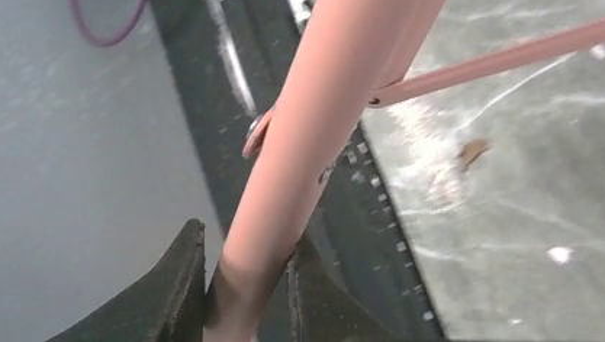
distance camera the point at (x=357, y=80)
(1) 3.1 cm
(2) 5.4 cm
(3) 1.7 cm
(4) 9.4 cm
(4)
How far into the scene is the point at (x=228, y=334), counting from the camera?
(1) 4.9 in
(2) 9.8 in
(1)
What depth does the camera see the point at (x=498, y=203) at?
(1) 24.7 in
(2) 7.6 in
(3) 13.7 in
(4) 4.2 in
(3)
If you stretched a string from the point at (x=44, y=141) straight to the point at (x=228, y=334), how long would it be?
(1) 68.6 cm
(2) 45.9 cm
(2)
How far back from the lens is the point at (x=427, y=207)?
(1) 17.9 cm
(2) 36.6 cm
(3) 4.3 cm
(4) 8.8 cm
(2)
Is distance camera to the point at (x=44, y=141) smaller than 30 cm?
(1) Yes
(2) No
(2)
